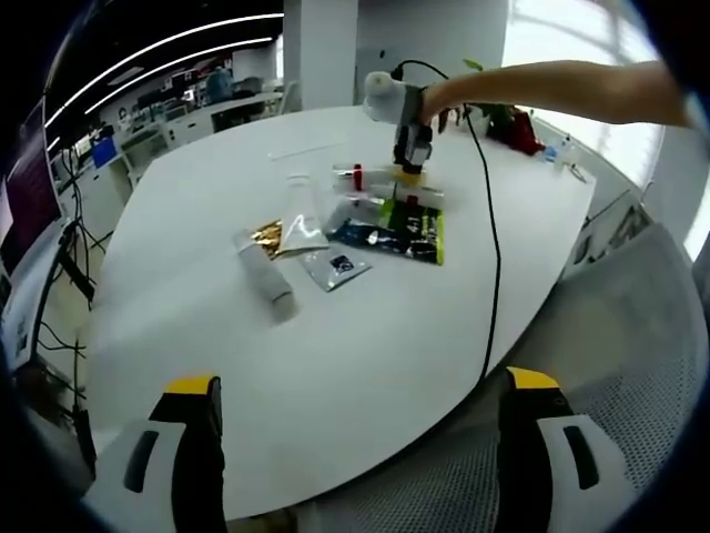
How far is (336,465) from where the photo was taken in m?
0.134

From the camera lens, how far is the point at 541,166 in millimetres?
697

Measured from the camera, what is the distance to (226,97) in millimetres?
2419

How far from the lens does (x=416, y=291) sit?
25.3 cm

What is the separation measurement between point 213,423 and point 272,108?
3.508 m

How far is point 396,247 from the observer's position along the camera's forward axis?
0.295m

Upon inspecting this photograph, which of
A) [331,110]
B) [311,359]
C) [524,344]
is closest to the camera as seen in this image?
[311,359]

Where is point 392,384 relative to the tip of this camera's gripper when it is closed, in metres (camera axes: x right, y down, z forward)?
(0.030, 0.051, 0.059)

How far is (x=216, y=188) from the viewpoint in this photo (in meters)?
0.405

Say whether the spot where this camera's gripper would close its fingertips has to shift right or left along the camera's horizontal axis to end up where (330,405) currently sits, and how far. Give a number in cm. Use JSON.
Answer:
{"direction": "left", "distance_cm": 2.2}

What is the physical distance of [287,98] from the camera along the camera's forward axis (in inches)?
55.29

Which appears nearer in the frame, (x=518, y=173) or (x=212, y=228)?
(x=212, y=228)

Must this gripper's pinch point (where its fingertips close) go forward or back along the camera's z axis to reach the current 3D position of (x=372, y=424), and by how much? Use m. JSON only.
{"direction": "forward", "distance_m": 0.035}

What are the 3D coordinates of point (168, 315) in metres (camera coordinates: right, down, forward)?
(-0.230, 0.059, 0.208)

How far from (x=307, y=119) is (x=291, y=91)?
39.40 inches

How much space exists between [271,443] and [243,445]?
1.03 inches

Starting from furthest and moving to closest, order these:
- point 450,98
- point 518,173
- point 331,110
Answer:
point 331,110
point 518,173
point 450,98

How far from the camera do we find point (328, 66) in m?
2.030

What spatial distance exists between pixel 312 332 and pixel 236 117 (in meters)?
3.358

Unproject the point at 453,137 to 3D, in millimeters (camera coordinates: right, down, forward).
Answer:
(340, -474, 719)

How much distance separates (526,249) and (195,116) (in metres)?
2.767

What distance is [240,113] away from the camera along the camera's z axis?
2.341 metres

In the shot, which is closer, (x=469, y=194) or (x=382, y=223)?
(x=382, y=223)

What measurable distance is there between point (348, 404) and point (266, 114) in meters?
3.440

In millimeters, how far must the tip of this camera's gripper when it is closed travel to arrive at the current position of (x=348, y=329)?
96

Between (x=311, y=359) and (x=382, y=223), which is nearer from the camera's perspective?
(x=311, y=359)

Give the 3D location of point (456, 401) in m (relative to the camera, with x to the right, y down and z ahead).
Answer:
(0.085, 0.119, 0.171)
